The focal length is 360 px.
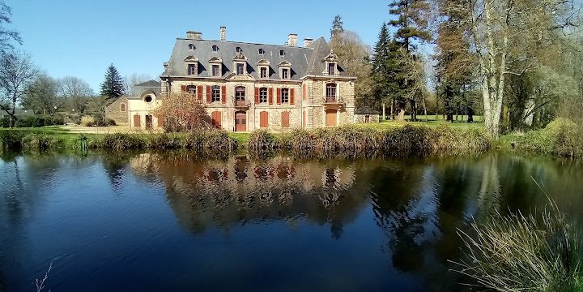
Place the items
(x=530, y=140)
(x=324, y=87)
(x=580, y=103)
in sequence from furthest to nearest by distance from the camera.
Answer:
(x=324, y=87)
(x=530, y=140)
(x=580, y=103)

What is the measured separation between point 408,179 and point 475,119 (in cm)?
3526

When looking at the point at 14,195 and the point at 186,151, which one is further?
the point at 186,151

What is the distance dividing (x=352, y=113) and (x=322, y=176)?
1662 cm

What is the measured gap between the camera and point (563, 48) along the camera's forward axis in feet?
62.6

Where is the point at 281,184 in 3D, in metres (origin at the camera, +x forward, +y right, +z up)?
(11.62, -0.33, -1.25)

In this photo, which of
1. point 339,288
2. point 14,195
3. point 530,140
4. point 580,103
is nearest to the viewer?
point 339,288

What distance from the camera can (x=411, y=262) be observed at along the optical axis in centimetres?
603

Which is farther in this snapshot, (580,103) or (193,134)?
(193,134)

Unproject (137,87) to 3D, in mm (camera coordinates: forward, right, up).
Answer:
(30094, -13014, 4953)

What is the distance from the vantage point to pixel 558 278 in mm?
3852

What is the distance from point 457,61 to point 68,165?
20556 millimetres

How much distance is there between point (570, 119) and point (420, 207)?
497 inches

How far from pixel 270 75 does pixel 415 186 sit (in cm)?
1958

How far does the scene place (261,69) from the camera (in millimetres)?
28625

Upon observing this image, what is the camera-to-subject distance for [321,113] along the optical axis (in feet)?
92.8

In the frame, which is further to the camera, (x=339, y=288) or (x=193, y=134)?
(x=193, y=134)

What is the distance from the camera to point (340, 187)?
1132 centimetres

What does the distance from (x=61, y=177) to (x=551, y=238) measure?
540 inches

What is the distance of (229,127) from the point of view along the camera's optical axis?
2841cm

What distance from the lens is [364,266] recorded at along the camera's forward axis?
582cm

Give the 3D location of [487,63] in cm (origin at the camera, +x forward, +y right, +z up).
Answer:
(2164, 1186, 499)

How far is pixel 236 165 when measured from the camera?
1516 cm
